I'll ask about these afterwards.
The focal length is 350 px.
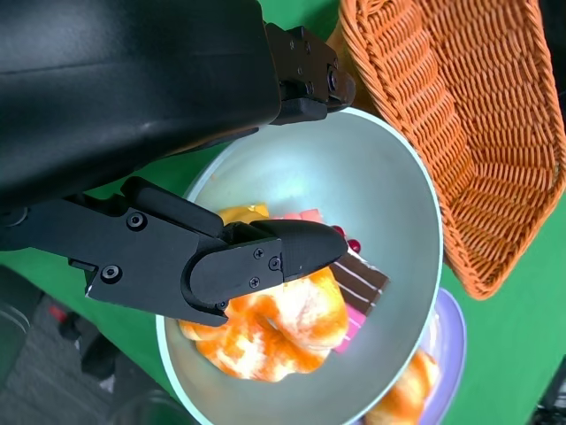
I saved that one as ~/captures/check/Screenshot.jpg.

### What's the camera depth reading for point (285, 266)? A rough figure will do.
13 cm

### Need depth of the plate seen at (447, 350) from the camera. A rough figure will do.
41 cm

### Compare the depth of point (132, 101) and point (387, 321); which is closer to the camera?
Point (132, 101)

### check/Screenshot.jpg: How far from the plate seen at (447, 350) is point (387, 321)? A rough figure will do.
19 cm

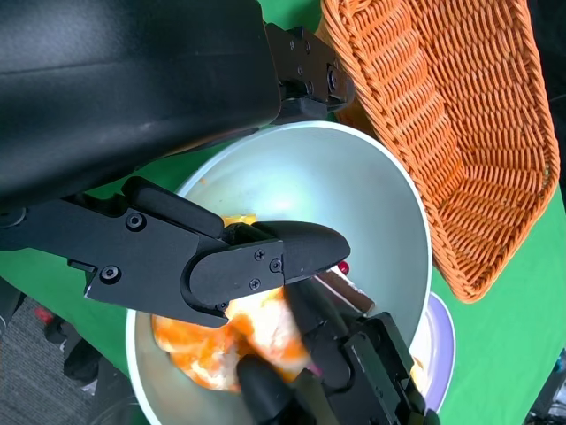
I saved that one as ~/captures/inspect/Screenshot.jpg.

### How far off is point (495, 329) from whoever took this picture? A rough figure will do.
50 cm

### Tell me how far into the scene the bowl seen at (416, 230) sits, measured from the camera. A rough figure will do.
23 cm

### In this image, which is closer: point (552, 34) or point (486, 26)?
Point (486, 26)

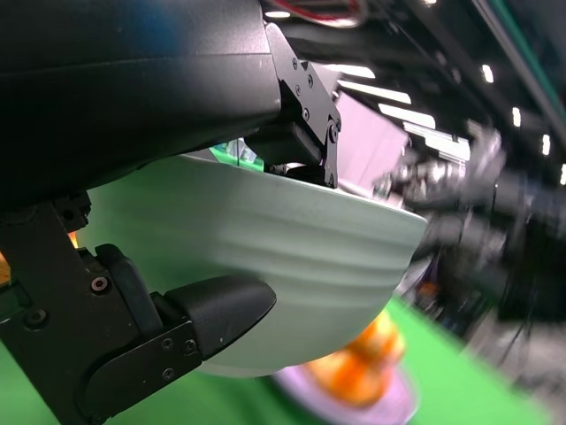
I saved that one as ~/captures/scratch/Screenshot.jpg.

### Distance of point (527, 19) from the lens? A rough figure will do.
347 cm

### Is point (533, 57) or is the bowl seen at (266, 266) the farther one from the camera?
Point (533, 57)

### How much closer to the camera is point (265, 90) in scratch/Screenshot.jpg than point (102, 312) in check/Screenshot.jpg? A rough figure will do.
23 cm

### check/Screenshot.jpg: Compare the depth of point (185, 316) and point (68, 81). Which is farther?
Point (185, 316)

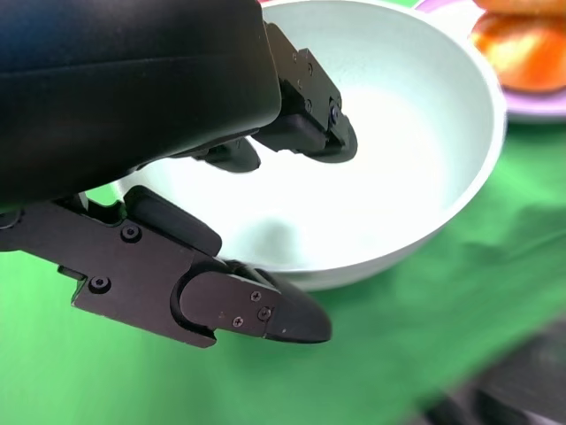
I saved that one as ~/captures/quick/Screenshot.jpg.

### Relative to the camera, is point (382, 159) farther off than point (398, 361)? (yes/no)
Yes

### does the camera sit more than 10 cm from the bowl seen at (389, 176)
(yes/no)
Yes

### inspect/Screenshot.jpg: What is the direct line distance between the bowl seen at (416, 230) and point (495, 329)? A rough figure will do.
37 cm

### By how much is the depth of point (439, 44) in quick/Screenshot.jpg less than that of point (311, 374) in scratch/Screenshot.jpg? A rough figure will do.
17 cm

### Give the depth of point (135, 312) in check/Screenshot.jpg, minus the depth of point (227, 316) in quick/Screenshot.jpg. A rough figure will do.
20 cm

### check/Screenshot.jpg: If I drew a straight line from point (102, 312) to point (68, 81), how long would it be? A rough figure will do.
30 cm

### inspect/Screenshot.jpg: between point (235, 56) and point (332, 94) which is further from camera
Point (332, 94)

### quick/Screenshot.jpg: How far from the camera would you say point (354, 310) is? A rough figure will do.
22 cm

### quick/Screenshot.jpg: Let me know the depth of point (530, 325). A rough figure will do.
21 cm

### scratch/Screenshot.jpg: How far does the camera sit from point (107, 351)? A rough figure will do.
7 cm

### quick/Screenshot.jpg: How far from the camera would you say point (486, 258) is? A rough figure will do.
23 cm

